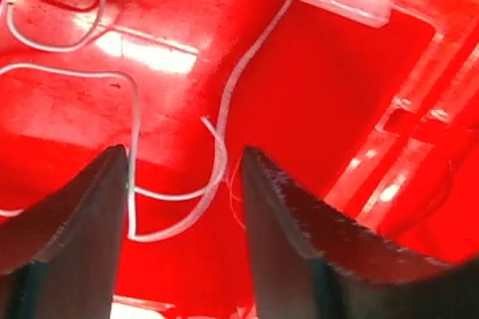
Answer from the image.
### Please report the left/right offset of the red tray seen at <448, 118> from the gripper.
Right 6.9 cm

### How far does the red tray seen at <448, 118> lie from the point of view of this shot?
Around 13.6 cm

